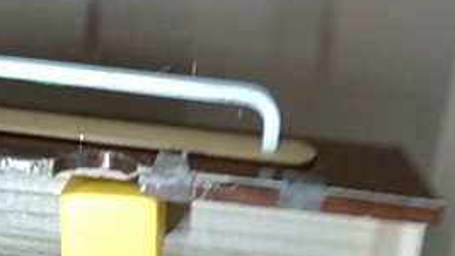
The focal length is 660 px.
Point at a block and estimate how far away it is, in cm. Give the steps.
Pixel: (111, 231)
Opposite edges: (59, 227), (165, 236)
Size in the image = √((165 − 59)² + (236 − 227)²) = 106 px
Real size ≈ 5.4 cm
Distance = focal length × real size ÷ size in the image = 660 × 5.4 ÷ 106 = 33.6 cm
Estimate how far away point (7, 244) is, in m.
0.393
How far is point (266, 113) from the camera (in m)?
0.335
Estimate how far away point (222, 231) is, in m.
0.388
